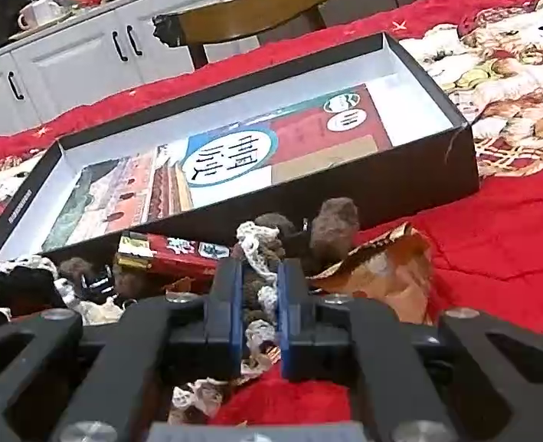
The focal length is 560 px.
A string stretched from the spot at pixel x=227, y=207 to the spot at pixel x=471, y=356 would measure 23 centimetres.
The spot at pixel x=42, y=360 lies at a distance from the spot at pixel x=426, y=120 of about 33 centimetres.
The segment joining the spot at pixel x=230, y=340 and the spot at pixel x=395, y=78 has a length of 39 centimetres.
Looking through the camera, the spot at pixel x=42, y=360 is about 8 centimetres away.
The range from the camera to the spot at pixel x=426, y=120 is 37 centimetres.
